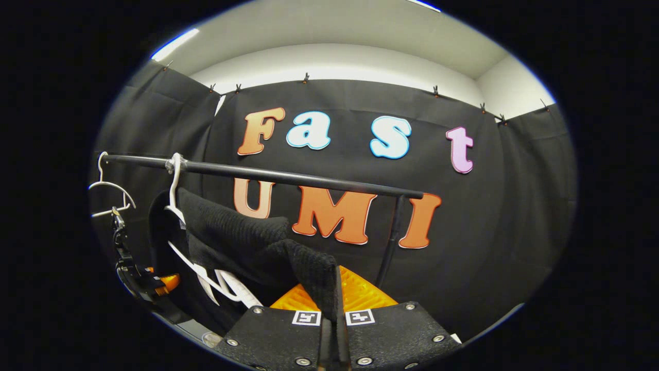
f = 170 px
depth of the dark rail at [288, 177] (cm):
22.4
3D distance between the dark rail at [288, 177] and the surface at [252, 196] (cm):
71.0
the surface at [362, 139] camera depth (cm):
74.1
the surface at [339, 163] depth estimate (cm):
74.9
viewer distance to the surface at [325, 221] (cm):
74.3
